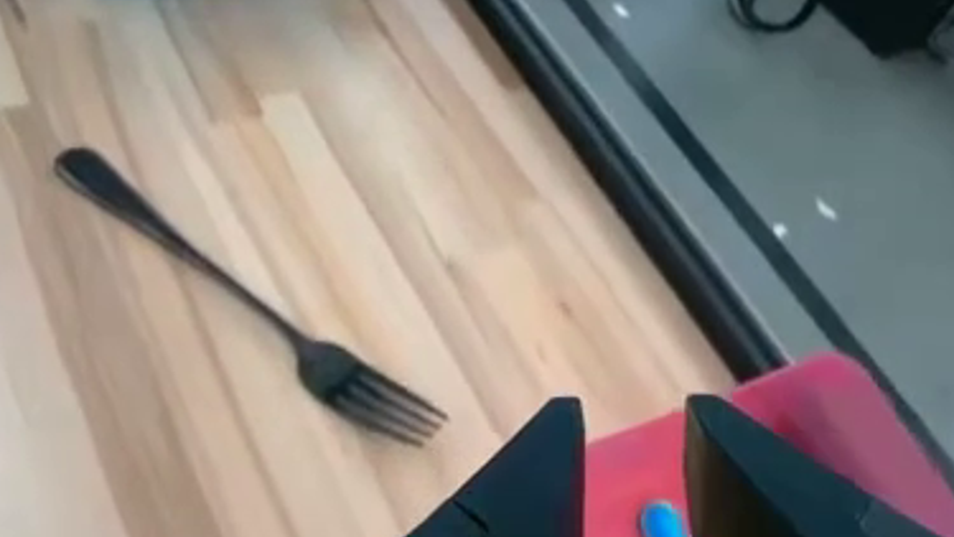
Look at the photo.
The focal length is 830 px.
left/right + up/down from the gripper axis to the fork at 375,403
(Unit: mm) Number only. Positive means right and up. (-90, -113)
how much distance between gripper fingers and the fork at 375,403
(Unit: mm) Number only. 255
